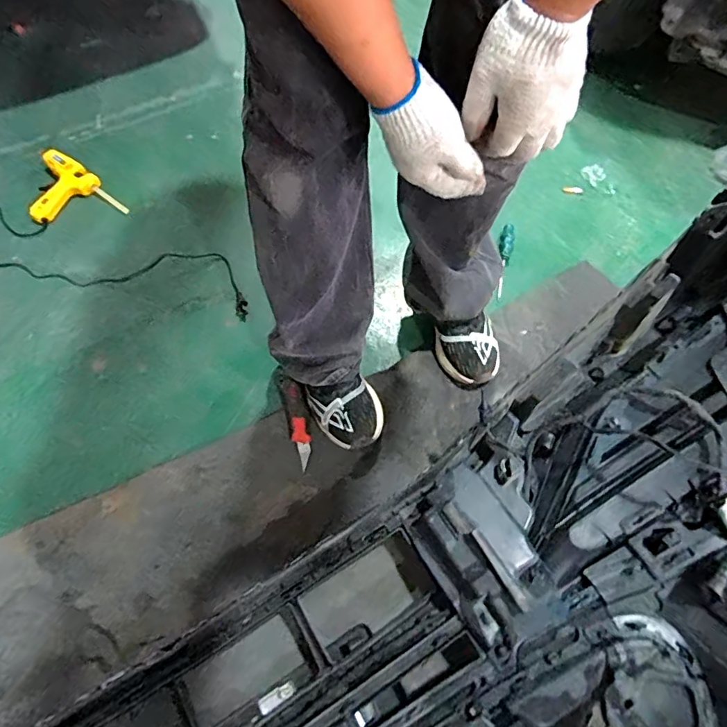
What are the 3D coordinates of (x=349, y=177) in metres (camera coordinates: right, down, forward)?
(-0.017, -0.228, 0.588)

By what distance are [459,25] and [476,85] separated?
9.3 centimetres

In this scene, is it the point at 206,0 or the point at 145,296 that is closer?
the point at 145,296

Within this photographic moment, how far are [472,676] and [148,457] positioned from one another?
57.9 cm

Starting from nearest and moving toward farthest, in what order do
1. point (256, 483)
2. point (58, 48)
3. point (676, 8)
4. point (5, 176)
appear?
point (256, 483) → point (676, 8) → point (5, 176) → point (58, 48)

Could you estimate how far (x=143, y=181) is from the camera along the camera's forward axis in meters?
1.110

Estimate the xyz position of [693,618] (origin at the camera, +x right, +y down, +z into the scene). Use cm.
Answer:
(38.7, 29.9, 56.3)

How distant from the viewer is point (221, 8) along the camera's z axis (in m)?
1.436

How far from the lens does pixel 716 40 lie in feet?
3.364

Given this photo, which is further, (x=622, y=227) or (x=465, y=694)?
(x=622, y=227)

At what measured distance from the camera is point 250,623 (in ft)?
2.052

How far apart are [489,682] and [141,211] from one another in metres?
1.087

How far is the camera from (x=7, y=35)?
55.62 inches

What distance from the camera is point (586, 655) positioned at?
0.576 m

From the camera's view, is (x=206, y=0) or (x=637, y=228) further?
(x=206, y=0)

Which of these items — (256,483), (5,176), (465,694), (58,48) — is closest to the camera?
(465,694)

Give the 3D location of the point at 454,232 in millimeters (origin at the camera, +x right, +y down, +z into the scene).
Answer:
(137, -197, 720)

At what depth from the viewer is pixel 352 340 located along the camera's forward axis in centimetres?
75.7

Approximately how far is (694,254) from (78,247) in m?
1.117

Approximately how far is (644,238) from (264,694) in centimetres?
109.2

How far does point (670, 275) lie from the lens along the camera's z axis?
1.935ft

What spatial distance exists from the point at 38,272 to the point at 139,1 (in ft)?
3.660

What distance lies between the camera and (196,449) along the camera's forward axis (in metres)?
0.804
